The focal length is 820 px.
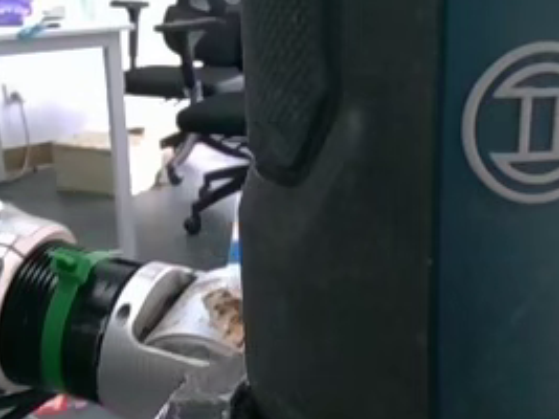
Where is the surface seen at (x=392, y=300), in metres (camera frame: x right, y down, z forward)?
(0.009, 0.007, 0.064)

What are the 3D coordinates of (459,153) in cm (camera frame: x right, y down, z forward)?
(1.3, -0.4, 6.0)

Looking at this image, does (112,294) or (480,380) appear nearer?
(480,380)

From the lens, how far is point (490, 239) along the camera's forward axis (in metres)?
0.061

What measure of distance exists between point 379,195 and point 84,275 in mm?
240

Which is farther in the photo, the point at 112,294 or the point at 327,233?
the point at 112,294

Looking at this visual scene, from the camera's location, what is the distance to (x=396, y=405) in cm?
6.5

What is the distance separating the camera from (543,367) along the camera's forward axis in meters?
0.064

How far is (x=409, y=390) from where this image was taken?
65 millimetres

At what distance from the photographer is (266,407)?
0.076 m

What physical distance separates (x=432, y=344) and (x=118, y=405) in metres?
0.238

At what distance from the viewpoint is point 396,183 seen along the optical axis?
6.2cm

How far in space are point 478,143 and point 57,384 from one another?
261 millimetres

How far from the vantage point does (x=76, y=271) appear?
290 millimetres

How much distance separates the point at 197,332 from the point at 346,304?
21.4 centimetres

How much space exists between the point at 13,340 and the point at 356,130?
25.2 centimetres

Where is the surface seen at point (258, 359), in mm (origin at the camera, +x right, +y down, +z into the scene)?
(-2, 14, 75)

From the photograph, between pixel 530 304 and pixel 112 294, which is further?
pixel 112 294

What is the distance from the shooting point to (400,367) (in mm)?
65

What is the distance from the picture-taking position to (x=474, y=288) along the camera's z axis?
0.203 ft
